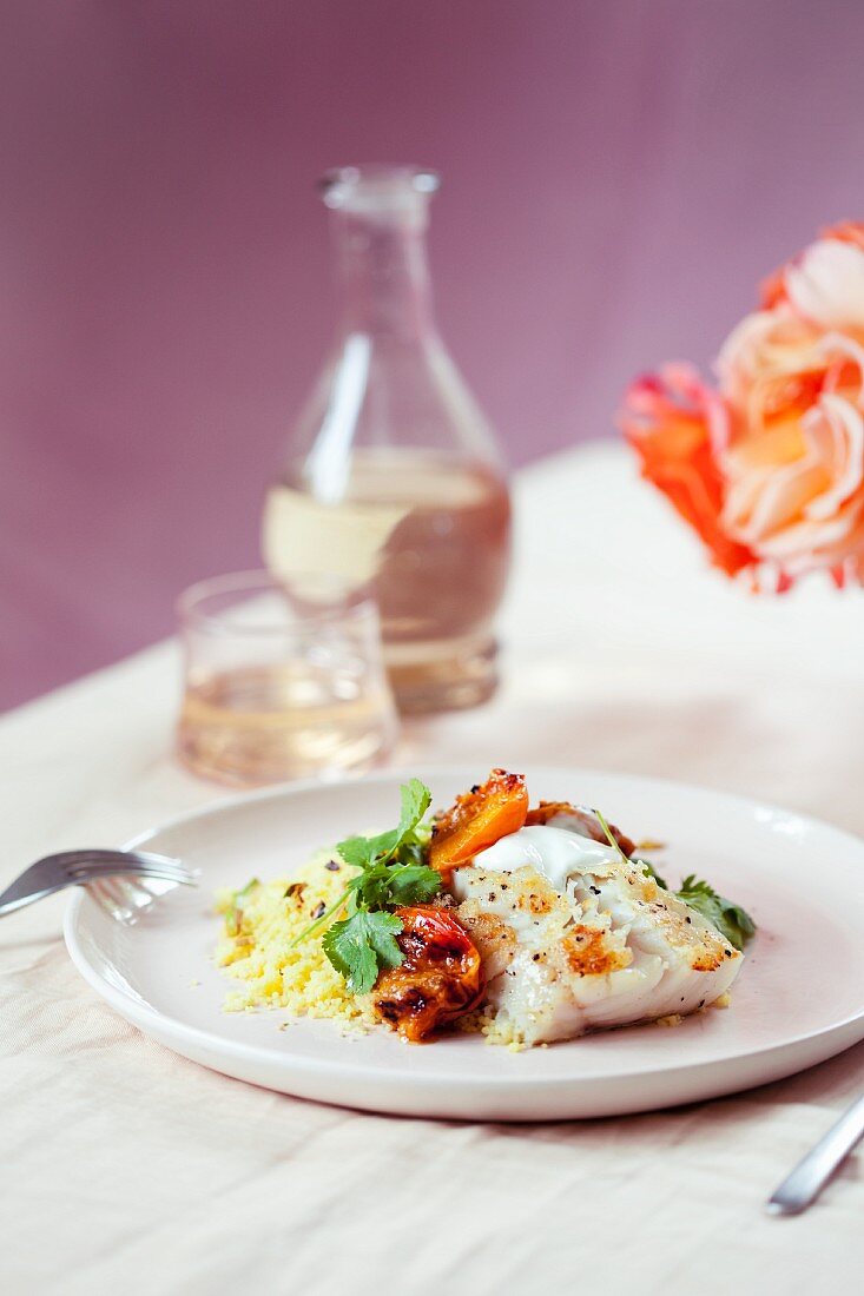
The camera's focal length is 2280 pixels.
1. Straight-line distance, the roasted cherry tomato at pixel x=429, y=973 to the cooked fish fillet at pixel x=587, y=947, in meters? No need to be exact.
0.05 meters
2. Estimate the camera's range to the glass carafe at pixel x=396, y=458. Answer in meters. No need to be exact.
1.04 meters
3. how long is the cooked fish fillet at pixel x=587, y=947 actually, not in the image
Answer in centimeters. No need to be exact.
9 centimeters
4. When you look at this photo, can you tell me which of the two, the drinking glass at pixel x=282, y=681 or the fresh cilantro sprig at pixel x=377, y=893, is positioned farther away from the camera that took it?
The drinking glass
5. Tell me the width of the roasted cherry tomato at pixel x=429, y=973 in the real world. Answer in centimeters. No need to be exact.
4 centimeters
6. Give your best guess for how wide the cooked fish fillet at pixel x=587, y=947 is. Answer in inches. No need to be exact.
2 inches
